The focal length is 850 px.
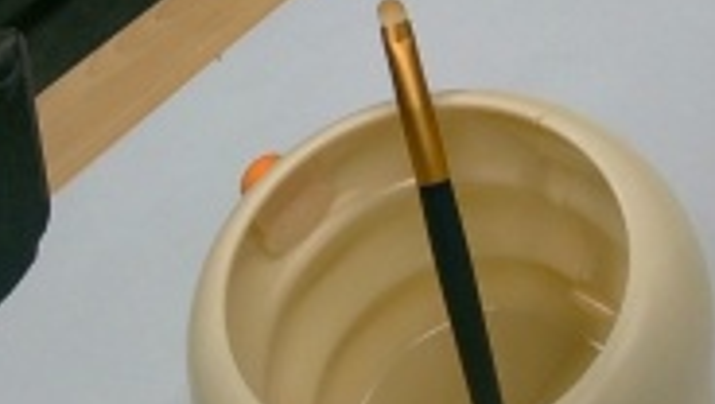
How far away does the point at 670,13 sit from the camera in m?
0.32

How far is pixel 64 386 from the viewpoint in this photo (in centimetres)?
29.5

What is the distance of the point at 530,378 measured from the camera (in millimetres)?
241

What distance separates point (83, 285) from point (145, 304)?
31 millimetres

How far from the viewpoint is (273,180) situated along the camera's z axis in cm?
18.7

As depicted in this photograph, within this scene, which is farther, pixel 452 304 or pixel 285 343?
pixel 285 343

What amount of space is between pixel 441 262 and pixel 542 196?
4.2cm

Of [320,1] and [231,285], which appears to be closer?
[231,285]

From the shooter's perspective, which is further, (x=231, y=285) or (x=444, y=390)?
(x=444, y=390)

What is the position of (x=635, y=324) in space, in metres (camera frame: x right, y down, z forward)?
(0.046, 0.020, 0.143)

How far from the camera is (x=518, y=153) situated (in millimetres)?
195

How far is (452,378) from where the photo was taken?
247 mm

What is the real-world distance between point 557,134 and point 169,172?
0.21 m

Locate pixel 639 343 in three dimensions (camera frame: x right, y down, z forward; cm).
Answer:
(4.7, 2.3, 14.3)

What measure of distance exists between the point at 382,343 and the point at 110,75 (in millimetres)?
253

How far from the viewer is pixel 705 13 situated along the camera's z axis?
31.5 centimetres

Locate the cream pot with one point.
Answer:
[464, 378]

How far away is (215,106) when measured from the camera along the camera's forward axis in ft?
1.20
